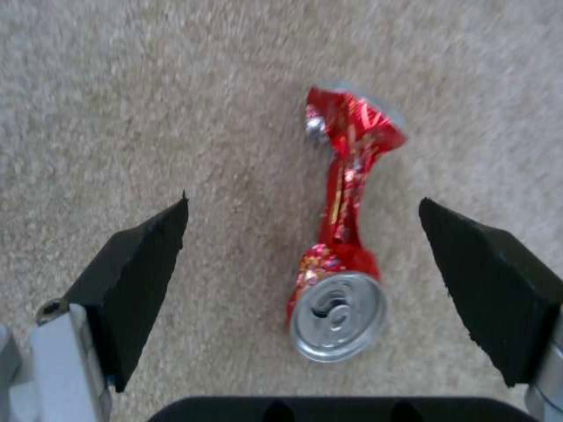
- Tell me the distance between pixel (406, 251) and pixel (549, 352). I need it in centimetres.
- 10.2 centimetres.
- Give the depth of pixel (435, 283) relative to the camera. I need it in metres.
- 0.179 metres.
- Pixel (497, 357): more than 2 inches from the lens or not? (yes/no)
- Yes.
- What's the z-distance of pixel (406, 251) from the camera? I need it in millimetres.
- 172 millimetres.
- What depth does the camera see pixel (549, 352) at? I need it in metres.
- 0.070 metres.
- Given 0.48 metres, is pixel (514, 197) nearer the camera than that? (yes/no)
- Yes.
